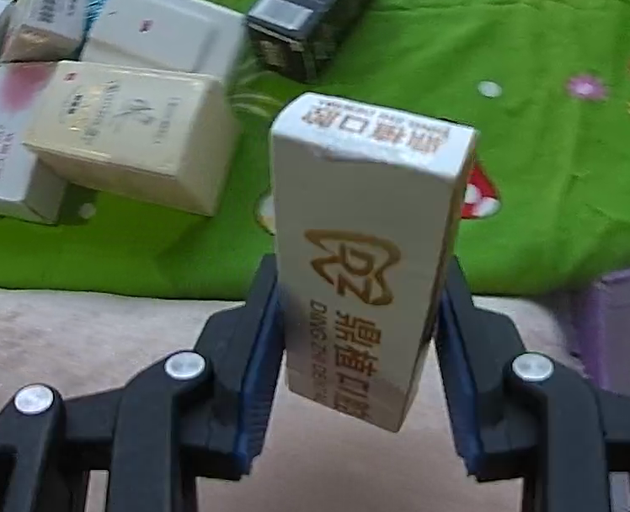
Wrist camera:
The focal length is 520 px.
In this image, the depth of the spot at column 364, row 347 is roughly 10.3 centimetres.
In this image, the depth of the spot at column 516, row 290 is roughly 22.4 centimetres.
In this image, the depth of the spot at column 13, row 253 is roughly 26.8 centimetres.
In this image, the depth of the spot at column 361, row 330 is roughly 10.0 centimetres.
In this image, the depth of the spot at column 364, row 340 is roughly 10.2 centimetres.
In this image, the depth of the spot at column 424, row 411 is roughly 15.7 centimetres.
